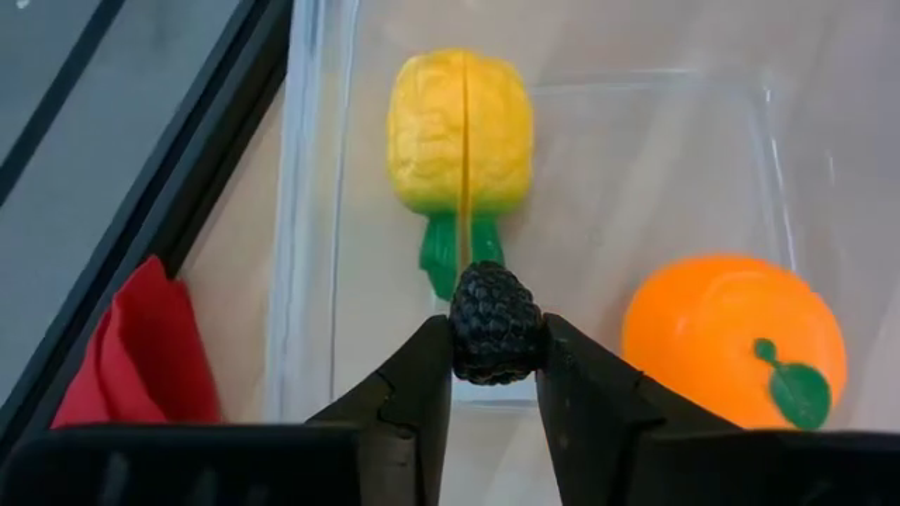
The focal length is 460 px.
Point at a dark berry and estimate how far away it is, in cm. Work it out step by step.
Pixel: (494, 326)
Opposite edges: (492, 262), (503, 384)
Span in the image = sqrt((503 - 492)^2 + (384 - 262)^2) = 122 px
True span: about 2.7 cm
Depth = focal length * true span / span in the image = 460 * 2.7 / 122 = 10.2 cm
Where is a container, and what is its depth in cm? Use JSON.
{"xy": [317, 211], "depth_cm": 17.8}
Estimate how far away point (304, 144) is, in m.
0.185
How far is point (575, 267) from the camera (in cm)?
16.3
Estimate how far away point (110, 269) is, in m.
0.168
